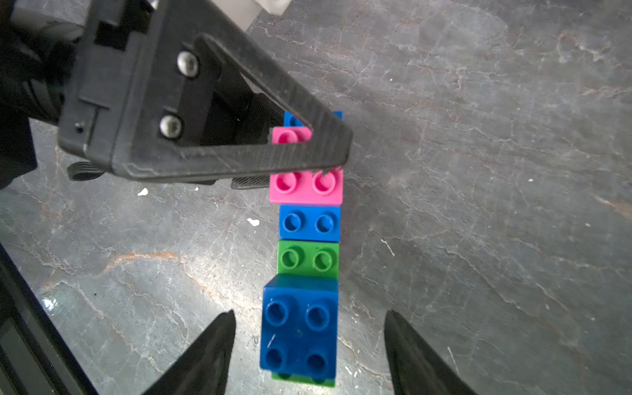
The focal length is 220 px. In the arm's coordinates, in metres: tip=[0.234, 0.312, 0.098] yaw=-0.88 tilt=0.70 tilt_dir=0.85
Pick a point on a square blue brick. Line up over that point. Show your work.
Square blue brick: pixel (299, 328)
Spot straight below the gripper: (311, 323)
Gap right in the picture ≈ -0.003 m
Gap up in the picture ≈ 0.001 m
Picture right, in the arm's axes = (cos(yaw), sin(yaw)) = (cos(-0.88), sin(-0.88)) = (0.637, -0.771)
Picture up, in the arm's axes = (-sin(yaw), cos(yaw)) = (0.771, 0.637)
Move = gap right × picture right + gap up × picture up = -0.003 × (0.637, -0.771) + 0.001 × (0.771, 0.637) = (-0.001, 0.003) m
New position = tip + move = (0.234, 0.312) + (-0.001, 0.003) = (0.233, 0.315) m
Length of the move = √((-0.001)² + 0.003²) = 0.003 m
Lined up already (within 0.02 m)? 0.003 < 0.02, so yes
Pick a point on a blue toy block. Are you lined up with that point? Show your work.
Blue toy block: pixel (307, 222)
Spot straight below the gripper: (311, 323)
Gap right in the picture ≈ -0.002 m
Gap up in the picture ≈ 0.040 m
Picture right, in the arm's axes = (cos(yaw), sin(yaw)) = (cos(-0.88), sin(-0.88)) = (0.637, -0.771)
Picture up, in the arm's axes = (-sin(yaw), cos(yaw)) = (0.771, 0.637)
Move = gap right × picture right + gap up × picture up = -0.002 × (0.637, -0.771) + 0.040 × (0.771, 0.637) = (0.030, 0.027) m
New position = tip + move = (0.234, 0.312) + (0.030, 0.027) = (0.264, 0.339) m
Length of the move = √(0.030² + 0.027²) = 0.040 m
Lined up (within 0.02 m)? 0.040 ≥ 0.02, so no
